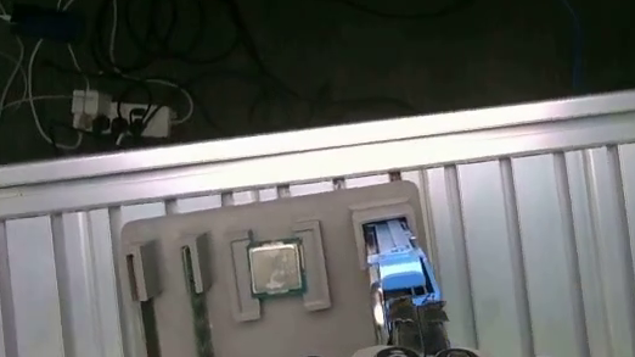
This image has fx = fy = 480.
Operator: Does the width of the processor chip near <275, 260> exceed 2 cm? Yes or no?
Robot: Yes
